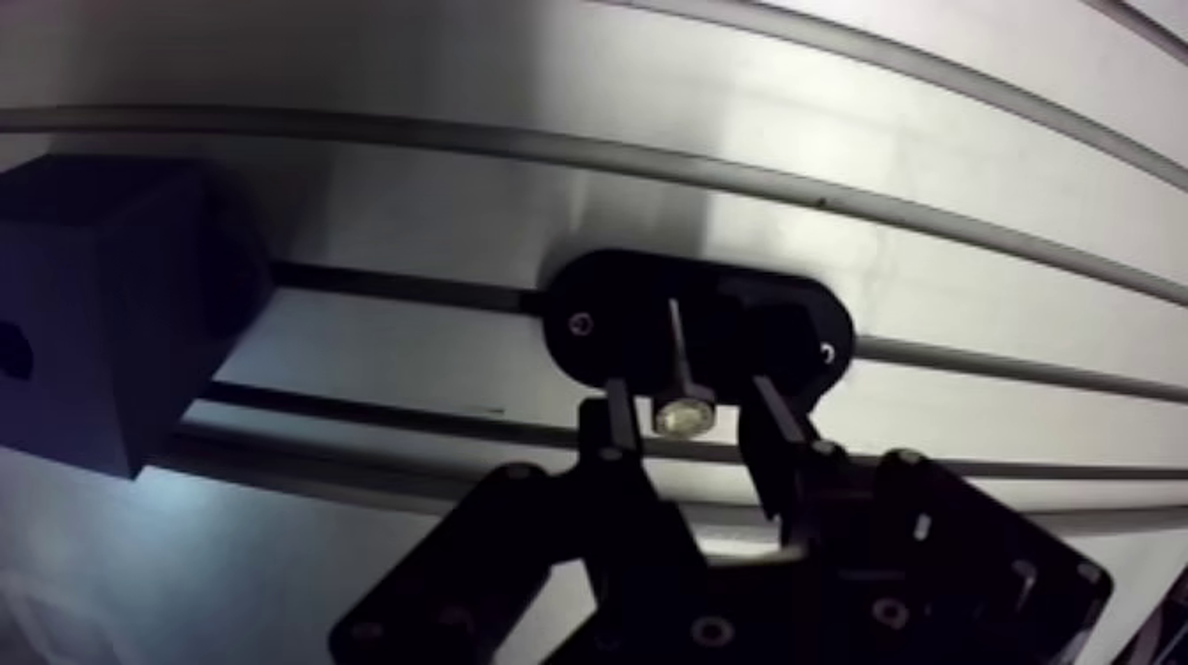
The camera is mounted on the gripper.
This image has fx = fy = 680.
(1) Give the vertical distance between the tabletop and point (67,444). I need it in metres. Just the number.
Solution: 0.07
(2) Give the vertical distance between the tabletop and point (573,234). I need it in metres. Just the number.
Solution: 0.00
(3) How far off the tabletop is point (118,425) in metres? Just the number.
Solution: 0.07
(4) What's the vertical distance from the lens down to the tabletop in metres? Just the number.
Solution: 0.20
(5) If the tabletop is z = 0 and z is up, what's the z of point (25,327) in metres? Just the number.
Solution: 0.07
